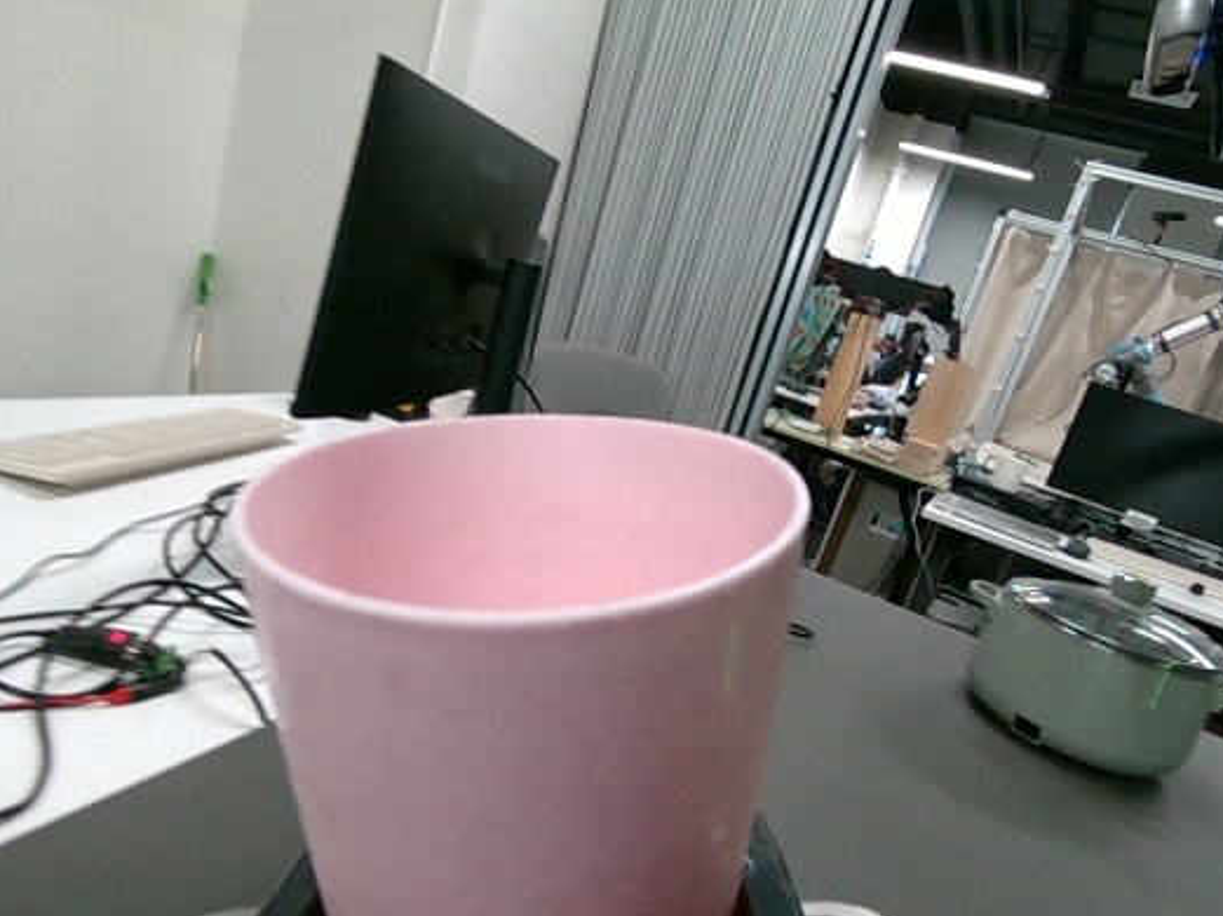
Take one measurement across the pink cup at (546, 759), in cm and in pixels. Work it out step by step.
True size ≈ 5.2 cm
Opposite edges: (287, 759), (764, 759)
Size in the image = 764 - 287 = 477 px
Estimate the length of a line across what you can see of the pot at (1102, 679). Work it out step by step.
True size ≈ 20.7 cm
Opposite edges: (1111, 583), (1111, 769)
Size in the image = 769 - 583 = 186 px
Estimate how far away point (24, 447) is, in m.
0.938
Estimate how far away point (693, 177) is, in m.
2.479
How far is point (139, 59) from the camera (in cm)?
215.0
